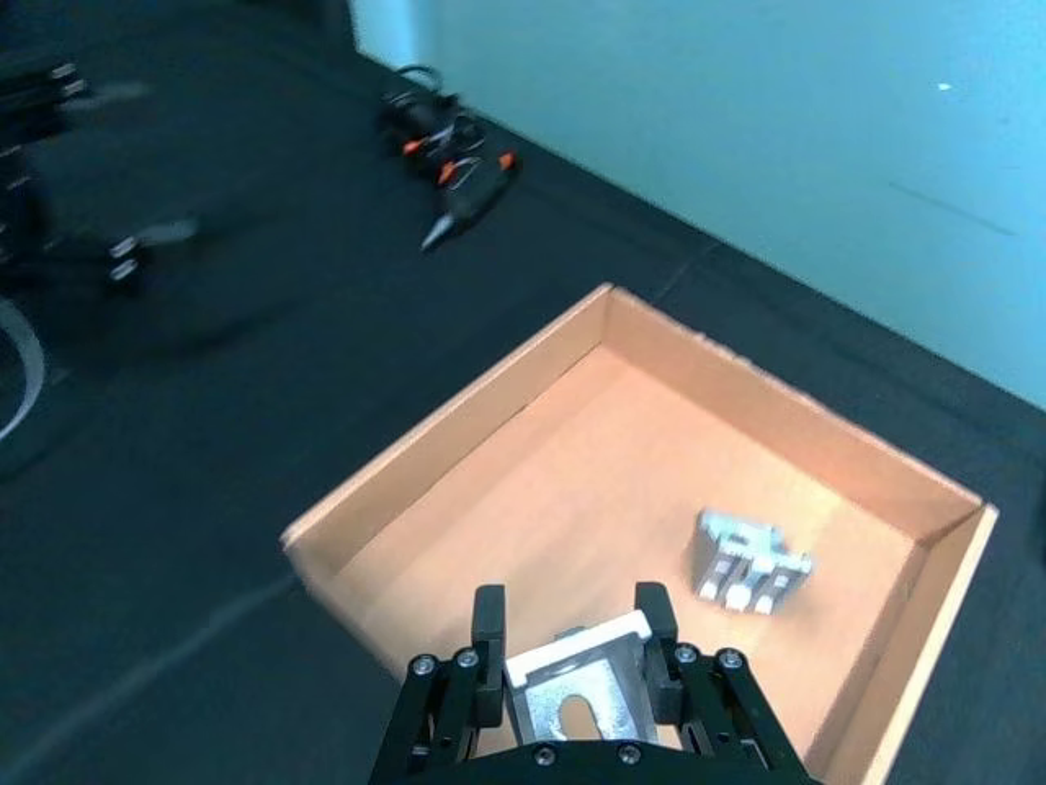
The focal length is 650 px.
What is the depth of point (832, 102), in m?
0.597
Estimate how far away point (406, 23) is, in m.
0.951
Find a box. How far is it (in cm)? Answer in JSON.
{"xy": [558, 483], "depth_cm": 30.1}
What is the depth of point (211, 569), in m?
0.265
